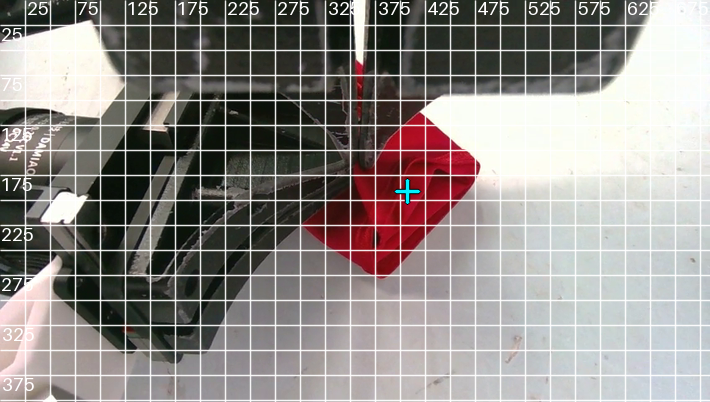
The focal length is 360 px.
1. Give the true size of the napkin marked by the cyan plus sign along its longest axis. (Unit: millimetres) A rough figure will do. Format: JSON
{"estimate_mm": 71}
